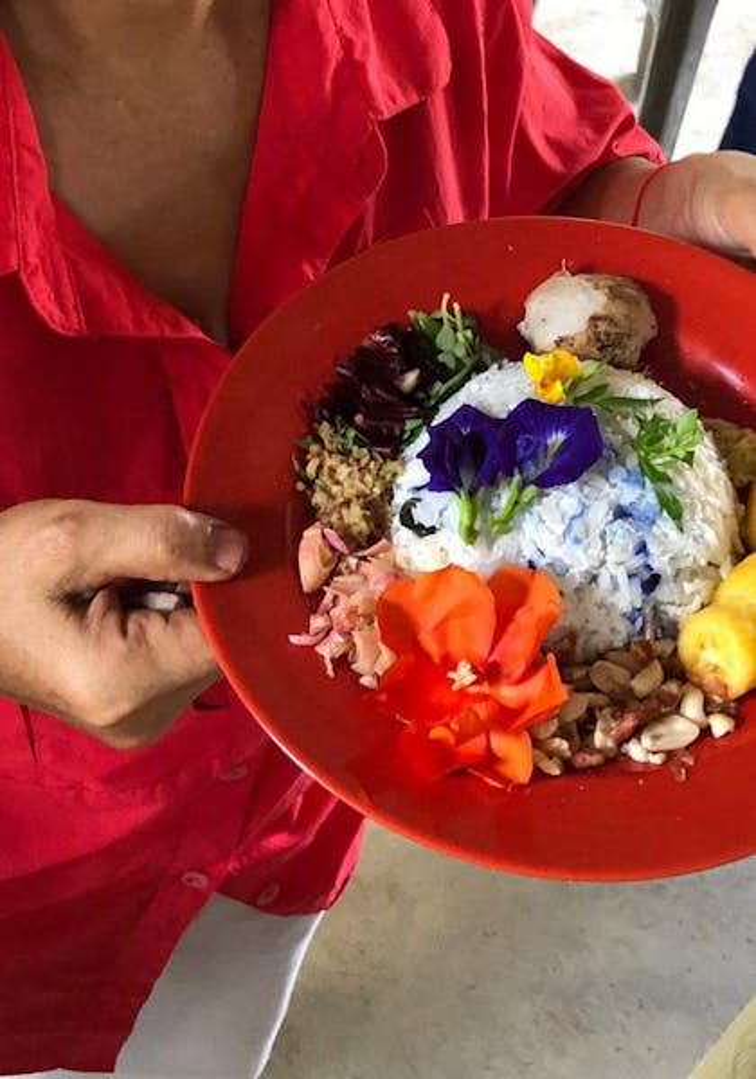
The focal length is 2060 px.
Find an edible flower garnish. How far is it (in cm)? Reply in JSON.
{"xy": [470, 668], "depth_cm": 68.5}
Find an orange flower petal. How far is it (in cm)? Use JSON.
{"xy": [440, 615], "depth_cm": 68.9}
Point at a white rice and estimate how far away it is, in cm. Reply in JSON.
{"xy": [589, 526], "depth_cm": 73.2}
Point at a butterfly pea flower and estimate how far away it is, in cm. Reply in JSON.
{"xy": [465, 461], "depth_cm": 71.7}
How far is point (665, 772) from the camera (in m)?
0.691
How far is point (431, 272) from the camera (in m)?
0.787
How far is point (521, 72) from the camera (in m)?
0.845
